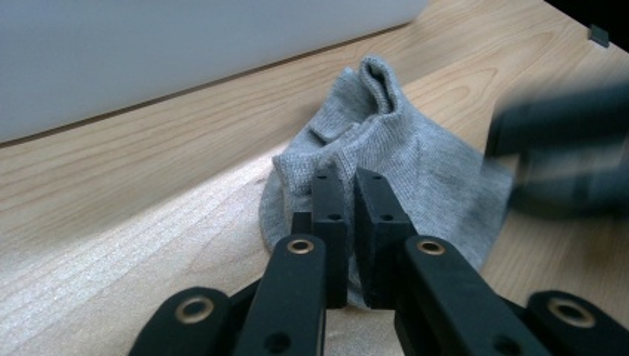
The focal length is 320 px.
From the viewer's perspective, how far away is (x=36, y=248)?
0.304ft

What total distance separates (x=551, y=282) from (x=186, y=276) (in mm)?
149

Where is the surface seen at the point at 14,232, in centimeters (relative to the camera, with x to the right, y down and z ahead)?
(-8.8, 1.6, 9.3)

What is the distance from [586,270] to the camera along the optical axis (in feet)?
0.490

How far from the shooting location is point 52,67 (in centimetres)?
9.5

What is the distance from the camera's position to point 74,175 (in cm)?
10.8

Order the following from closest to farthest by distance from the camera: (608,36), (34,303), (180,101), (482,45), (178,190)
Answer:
(34,303) < (178,190) < (180,101) < (482,45) < (608,36)

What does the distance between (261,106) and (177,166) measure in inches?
1.98

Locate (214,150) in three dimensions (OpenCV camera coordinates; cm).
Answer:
(-4.0, -1.1, 12.9)

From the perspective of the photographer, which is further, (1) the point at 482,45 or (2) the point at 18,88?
(1) the point at 482,45

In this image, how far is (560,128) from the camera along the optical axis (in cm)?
9.9

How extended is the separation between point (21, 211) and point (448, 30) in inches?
11.33

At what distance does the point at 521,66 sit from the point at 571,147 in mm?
196

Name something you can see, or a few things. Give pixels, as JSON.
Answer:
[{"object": "sock", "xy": [401, 149]}]

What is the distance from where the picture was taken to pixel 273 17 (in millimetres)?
140

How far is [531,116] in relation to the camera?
3.92 inches

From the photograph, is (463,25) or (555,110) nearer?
(555,110)

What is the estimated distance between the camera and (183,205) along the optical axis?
0.369ft
